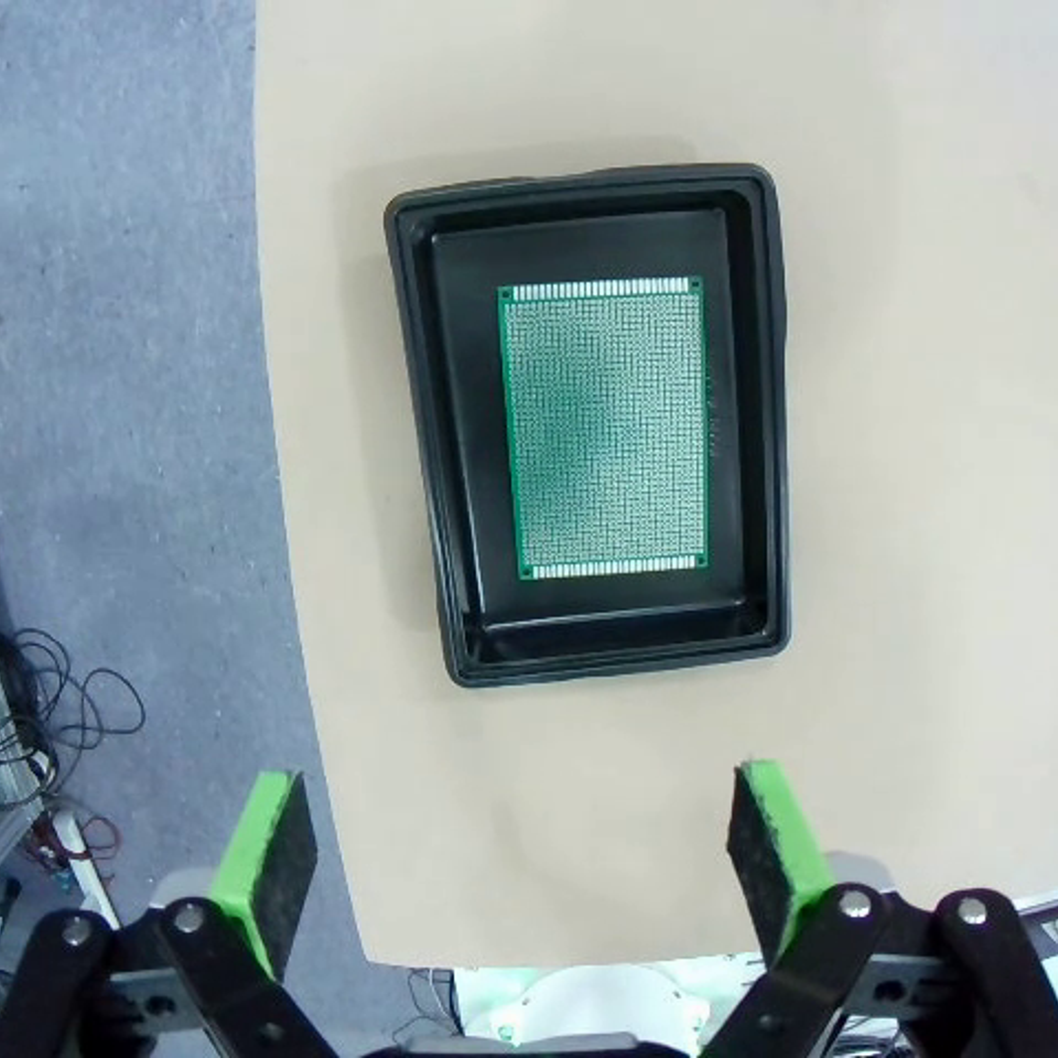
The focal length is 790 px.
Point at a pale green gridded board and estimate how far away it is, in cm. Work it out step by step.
Location: (605, 353)
Opposite edges: (599, 280), (618, 573)
Apparent size = sqrt((618 - 599)**2 + (573 - 280)**2) = 294 px
Actual size ~ 11.9 cm
Depth = focal length * actual size / apparent size = 790 * 11.9 / 294 = 32.0 cm
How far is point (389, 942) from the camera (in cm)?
40.6
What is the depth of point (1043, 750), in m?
0.362
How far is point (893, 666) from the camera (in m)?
0.346
